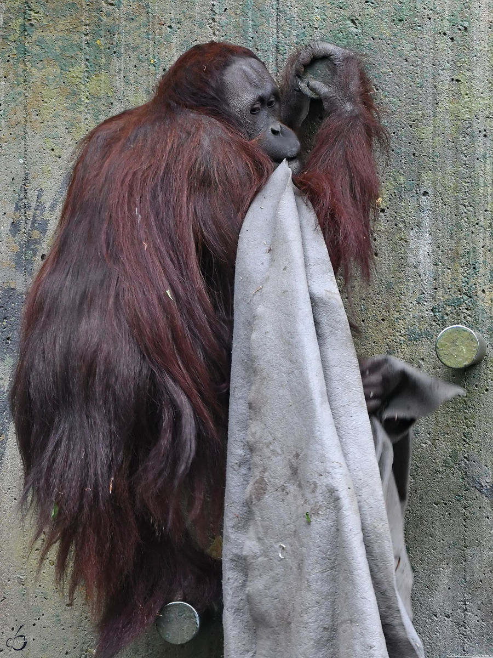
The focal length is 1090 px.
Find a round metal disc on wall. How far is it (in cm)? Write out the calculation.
Location: (460, 346)
Edge pixels: (435, 345), (486, 349)
Apparent span = sqrt((486 - 435)^2 + (349 - 345)^2) = 51 px
Actual span: about 8.0 cm
Depth = focal length * actual span / apparent span = 1090 * 8.0 / 51 = 171.0 cm
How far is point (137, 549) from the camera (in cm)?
162.5
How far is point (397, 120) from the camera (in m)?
1.869
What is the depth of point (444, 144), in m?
1.854
